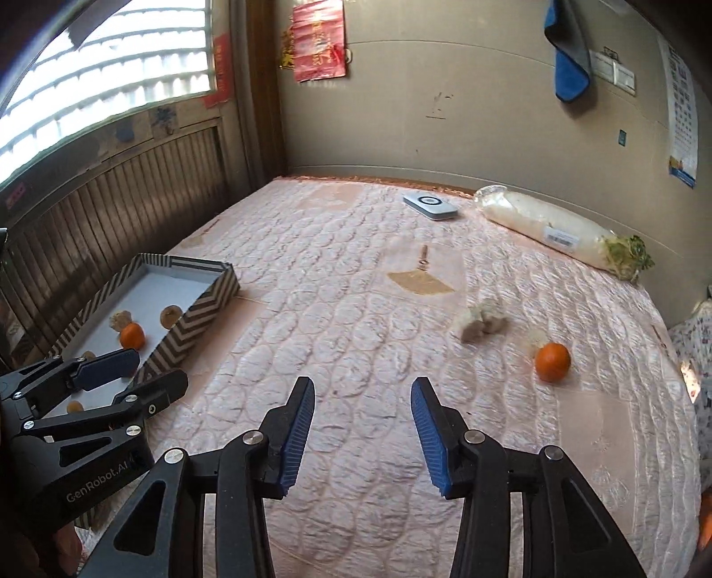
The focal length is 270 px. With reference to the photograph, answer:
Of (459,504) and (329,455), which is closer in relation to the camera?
(459,504)

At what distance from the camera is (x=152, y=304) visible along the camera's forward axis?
0.937 ft

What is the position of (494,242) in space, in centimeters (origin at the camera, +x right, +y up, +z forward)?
(20.3, 10.9, 36.2)

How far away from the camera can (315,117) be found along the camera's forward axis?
64.3 centimetres

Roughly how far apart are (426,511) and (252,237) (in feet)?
1.35

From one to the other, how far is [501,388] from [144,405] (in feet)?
0.79

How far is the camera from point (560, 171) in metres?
0.52

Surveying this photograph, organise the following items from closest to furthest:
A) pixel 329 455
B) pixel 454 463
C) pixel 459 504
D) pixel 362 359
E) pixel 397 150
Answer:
pixel 454 463 < pixel 459 504 < pixel 329 455 < pixel 362 359 < pixel 397 150

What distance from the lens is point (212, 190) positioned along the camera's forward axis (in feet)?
1.89

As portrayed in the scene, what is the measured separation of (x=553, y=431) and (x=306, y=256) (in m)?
0.33

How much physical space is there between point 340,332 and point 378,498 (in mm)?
146

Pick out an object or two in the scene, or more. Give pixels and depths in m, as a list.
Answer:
- loose orange [552, 361]: 0.181 m
- bed [356, 311]: 0.265 m
- wrapped white radish [552, 231]: 0.324 m

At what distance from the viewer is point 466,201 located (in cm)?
47.3

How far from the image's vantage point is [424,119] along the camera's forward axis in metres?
0.57

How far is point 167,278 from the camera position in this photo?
12.69 inches

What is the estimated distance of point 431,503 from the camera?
139 millimetres

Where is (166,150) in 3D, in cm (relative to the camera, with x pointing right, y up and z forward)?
(-41.3, 35.7, 40.2)

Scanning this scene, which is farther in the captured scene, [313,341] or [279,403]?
[313,341]
